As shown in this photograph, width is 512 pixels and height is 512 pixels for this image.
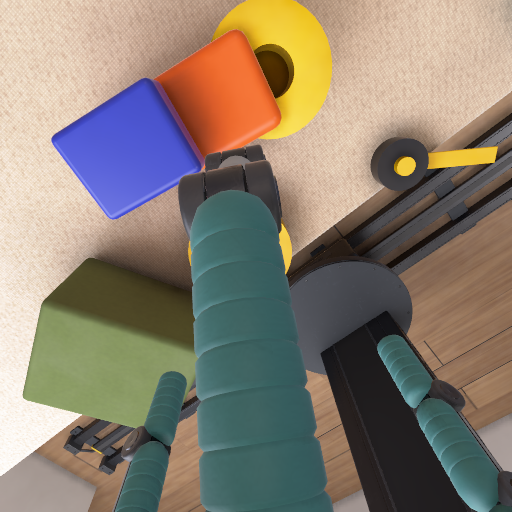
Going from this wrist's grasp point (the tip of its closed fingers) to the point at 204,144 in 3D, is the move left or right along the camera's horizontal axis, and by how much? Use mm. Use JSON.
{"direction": "left", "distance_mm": 51}

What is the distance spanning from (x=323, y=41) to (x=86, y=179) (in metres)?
0.216

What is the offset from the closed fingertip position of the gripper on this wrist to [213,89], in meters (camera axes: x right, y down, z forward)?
(-0.041, -0.161, 0.090)

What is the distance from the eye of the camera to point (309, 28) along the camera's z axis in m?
0.260

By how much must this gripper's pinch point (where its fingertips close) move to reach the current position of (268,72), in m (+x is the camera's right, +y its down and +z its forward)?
(0.004, -0.194, 0.126)

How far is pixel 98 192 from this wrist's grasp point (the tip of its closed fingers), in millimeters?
174

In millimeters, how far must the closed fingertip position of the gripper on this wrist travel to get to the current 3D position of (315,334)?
932

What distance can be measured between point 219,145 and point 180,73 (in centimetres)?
6.1

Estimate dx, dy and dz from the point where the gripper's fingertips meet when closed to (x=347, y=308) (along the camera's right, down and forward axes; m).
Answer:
(0.276, 0.134, 0.849)

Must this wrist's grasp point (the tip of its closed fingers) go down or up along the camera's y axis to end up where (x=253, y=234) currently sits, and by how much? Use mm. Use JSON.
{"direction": "up", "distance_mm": 32}

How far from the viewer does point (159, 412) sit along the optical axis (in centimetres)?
16.1

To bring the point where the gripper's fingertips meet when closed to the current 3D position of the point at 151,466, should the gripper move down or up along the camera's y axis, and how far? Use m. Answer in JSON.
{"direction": "down", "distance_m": 0.060}

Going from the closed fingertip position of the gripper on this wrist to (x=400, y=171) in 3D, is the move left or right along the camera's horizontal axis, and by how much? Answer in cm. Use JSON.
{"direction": "right", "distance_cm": 14.8}

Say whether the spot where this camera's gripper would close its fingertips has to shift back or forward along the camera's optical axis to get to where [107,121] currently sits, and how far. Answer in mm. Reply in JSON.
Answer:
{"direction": "forward", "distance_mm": 65}

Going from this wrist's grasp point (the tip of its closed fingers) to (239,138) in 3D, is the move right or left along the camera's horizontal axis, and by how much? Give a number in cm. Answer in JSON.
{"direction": "left", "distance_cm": 2.1}

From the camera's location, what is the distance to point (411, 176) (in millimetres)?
366

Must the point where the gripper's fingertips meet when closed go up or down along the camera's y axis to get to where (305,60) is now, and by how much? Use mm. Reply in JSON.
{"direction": "up", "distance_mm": 186}

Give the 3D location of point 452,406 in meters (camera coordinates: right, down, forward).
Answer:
(0.083, 0.064, 0.140)

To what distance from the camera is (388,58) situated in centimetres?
33.8

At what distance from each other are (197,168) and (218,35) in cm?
10.7
